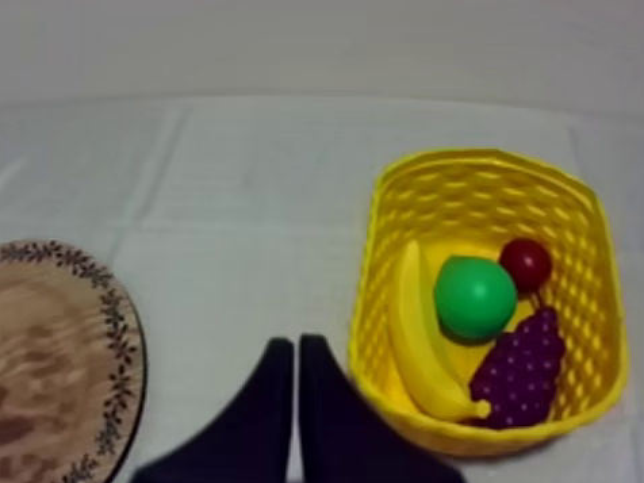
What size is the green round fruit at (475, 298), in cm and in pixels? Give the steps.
Physical size ≈ 6.3 cm
Edge pixels: (475, 257), (475, 340)
Size in pixels = 340 - 257 = 83 px
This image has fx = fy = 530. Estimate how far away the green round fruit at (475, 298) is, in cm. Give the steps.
Distance from the camera = focal length · physical size / size in pixels = 530 · 6.3 / 83 = 40.2 cm
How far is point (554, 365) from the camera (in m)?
0.34
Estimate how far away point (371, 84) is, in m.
0.58
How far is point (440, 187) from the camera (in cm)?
41.2
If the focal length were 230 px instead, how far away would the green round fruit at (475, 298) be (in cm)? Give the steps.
Distance from the camera = focal length · physical size / size in pixels = 230 · 6.3 / 83 = 17.5 cm
